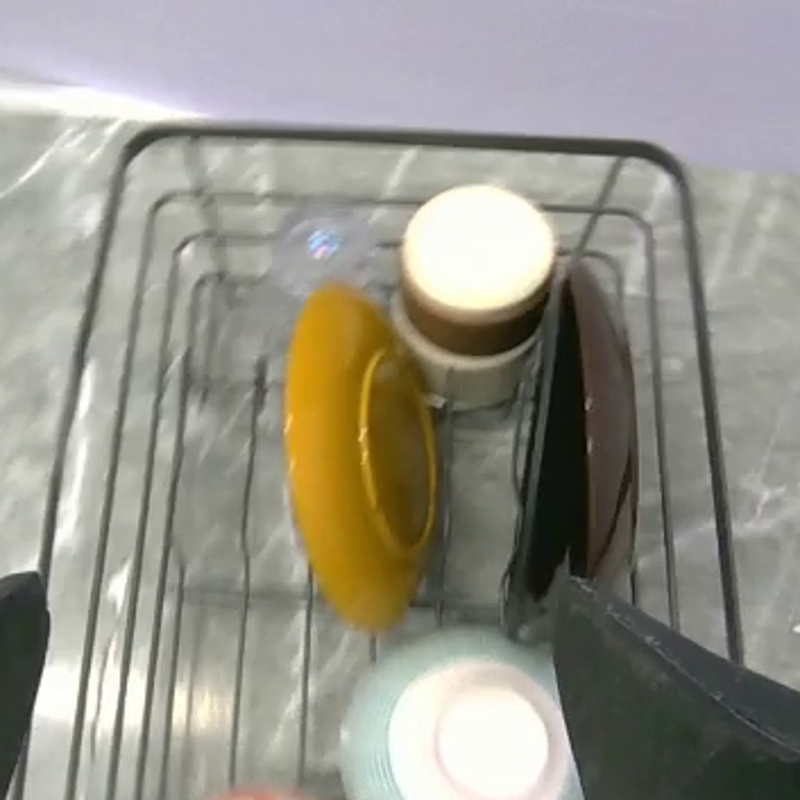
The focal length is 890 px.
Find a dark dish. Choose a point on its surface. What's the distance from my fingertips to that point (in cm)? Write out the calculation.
Where the fingertips would meet: at (293, 598), depth ≈ 14.9 cm
Dark dish: at (583, 470), depth ≈ 31.5 cm
Ahead = object depth - fingertip depth = 31.5 - 14.9 = 16.6 cm
Right of the fingertips ≈ 9.7 cm
Down from the fingertips ≈ -2.4 cm
Distance = √(ahead² + right² + down²) = √(16.6² + 9.7² + (-2.4)²) = 19.4 cm
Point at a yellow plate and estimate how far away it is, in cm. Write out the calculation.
Pixel: (356, 411)
Edges: (361, 293), (361, 626)
Span in pixels = 626 - 293 = 333 px
Real span ≈ 13.8 cm
Distance from the camera = focal length · real span / span in pixels = 890 · 13.8 / 333 = 36.9 cm
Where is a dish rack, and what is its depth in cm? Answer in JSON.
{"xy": [209, 660], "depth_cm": 43.2}
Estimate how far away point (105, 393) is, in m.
0.48
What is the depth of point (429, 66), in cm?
49.2
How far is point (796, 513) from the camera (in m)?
0.45
